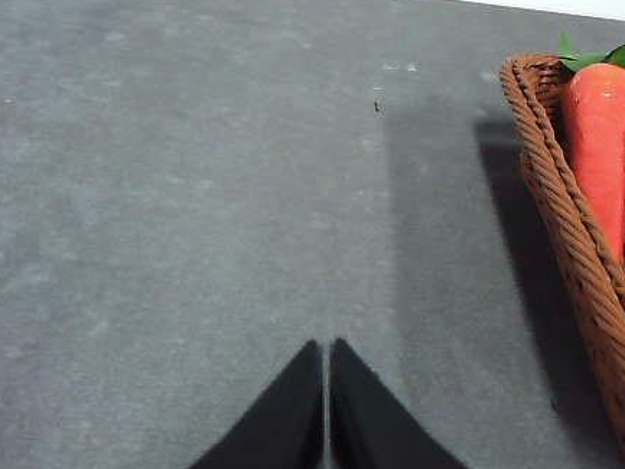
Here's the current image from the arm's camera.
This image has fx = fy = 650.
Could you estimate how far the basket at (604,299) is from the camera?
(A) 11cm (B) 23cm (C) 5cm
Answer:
(B)
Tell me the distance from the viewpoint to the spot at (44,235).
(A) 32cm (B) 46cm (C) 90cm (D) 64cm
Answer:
(A)
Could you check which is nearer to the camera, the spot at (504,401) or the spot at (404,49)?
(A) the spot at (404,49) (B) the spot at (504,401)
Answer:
(B)
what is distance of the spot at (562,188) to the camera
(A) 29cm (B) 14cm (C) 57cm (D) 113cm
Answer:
(A)
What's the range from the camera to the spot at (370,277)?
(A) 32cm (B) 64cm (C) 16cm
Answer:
(A)
